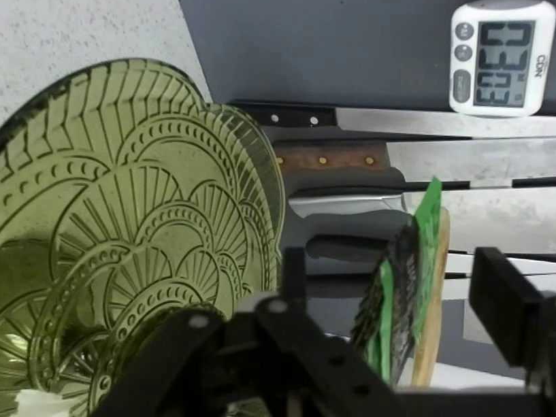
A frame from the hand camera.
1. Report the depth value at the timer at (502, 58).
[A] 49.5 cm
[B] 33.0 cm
[B]
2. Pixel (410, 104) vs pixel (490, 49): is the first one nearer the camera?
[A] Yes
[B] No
[B]
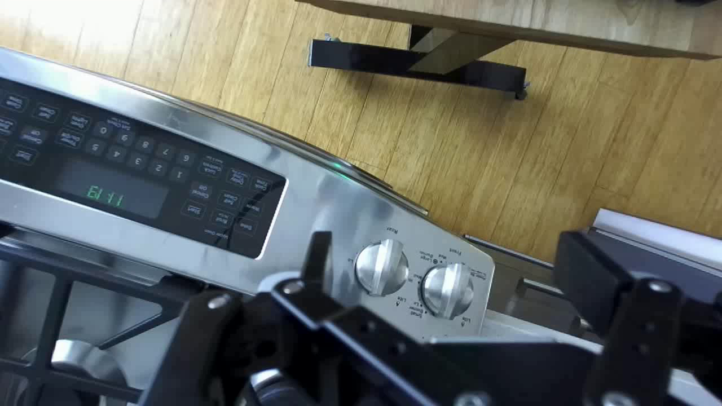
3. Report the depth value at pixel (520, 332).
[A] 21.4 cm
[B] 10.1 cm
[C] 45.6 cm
[C]
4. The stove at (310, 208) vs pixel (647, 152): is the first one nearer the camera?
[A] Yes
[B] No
[A]
